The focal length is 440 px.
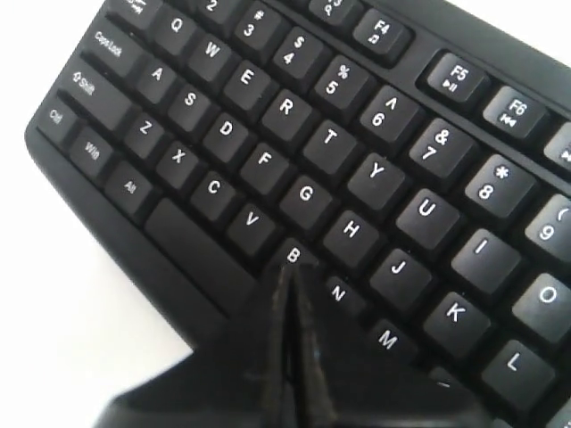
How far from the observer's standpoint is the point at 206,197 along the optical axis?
0.517 feet

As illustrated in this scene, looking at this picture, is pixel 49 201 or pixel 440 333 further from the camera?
pixel 49 201

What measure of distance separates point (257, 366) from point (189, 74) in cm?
12.7

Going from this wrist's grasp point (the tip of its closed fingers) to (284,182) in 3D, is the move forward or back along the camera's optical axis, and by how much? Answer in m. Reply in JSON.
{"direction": "forward", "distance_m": 0.029}

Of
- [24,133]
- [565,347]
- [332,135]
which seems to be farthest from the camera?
[24,133]

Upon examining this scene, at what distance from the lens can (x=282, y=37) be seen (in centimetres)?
15.4

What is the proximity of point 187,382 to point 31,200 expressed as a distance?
18.0cm

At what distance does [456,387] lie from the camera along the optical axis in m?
0.12

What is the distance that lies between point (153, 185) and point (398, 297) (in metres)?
0.10

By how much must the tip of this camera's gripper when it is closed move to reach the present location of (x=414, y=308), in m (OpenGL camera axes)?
(0.037, 0.001, -0.010)

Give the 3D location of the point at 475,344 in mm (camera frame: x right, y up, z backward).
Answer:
(53, -41, -124)

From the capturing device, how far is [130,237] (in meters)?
0.17

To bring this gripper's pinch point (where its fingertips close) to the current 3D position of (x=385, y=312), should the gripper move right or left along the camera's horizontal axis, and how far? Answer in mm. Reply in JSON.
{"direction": "right", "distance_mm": 29}

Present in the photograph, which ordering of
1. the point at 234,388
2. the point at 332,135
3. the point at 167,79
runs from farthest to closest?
the point at 167,79, the point at 332,135, the point at 234,388

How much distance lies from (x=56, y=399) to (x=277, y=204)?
0.14 m

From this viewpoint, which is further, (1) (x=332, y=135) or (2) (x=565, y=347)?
(1) (x=332, y=135)

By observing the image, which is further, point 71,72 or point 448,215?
point 71,72

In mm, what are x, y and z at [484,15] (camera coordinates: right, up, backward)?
(65, 59, -145)

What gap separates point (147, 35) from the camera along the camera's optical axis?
17.3 centimetres

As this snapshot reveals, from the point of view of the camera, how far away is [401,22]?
14.2 cm

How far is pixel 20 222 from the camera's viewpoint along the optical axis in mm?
208

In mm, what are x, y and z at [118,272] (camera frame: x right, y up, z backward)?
(-71, -32, -188)

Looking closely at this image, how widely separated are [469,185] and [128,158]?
0.12 m

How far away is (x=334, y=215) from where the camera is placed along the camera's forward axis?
5.65 inches

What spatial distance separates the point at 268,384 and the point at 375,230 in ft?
0.27

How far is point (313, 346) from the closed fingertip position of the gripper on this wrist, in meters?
0.05

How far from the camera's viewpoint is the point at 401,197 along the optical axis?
136 mm
